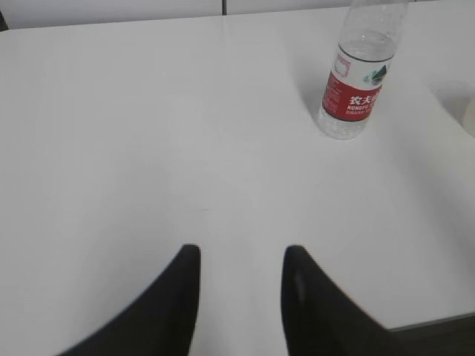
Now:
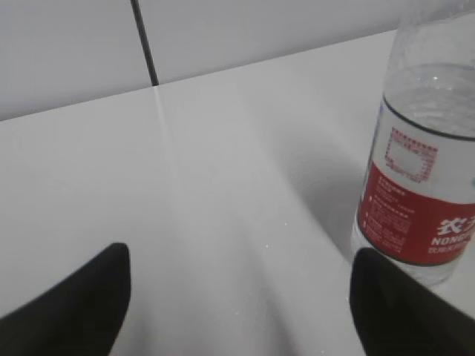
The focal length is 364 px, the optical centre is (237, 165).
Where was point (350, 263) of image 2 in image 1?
[316, 125]
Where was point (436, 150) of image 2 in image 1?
[349, 63]
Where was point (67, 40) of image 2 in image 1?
out of view
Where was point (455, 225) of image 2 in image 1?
[356, 100]
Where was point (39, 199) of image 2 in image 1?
[160, 71]
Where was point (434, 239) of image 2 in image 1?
[348, 106]
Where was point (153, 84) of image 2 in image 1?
[223, 13]
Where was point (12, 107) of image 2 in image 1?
[133, 15]
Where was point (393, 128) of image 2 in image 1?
[338, 54]
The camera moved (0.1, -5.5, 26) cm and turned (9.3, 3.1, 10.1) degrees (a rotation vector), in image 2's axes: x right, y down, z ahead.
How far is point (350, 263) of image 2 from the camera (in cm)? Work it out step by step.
In image 1: (316, 125)
Lens distortion: small
Corrected for the turn = (316, 125) rotated by (-9.3, -3.1, -10.1) degrees = (292, 173)
Disparity in y = 173 − 263 = -90 px
Pixels from centre = 173 − 165 = 8 px
Depth = (focal length × move down − pixels from centre × move ahead) ÷ disparity = (364 × (-5.5) − 8 × 26) ÷ (-90) = (-2002 − 208) ÷ (-90) = -2210 ÷ (-90) = 24.6 cm
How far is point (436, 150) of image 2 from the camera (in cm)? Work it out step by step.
In image 1: (349, 63)
Lens distortion: small
Corrected for the turn = (349, 63) rotated by (-9.3, -3.1, -10.1) degrees = (311, 110)
Disparity in x = 311 − 436 = -125 px
Pixels from centre = 311 − 237 = 74 px
Depth = (focal length × move right − pixels from centre × move ahead) ÷ disparity = (364 × 0.1 − 74 × 26) ÷ (-125) = (36.4 − 1924) ÷ (-125) = -1887.6 ÷ (-125) = 15.1 cm
